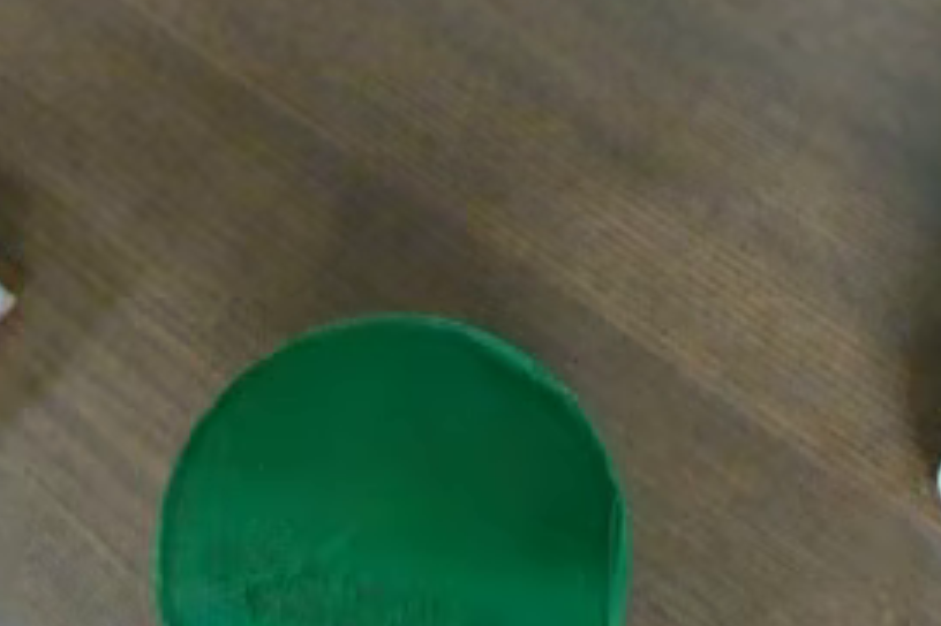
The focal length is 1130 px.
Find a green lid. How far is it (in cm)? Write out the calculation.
Position in the image: (392, 527)
Opposite edges: (160, 556), (624, 556)
Size in pixels = 624 - 160 = 464 px
Physical size: about 6.4 cm
Distance = focal length * physical size / size in pixels = 1130 * 6.4 / 464 = 15.6 cm
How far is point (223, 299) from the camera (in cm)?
25.6
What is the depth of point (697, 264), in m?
0.26
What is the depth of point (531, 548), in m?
0.15
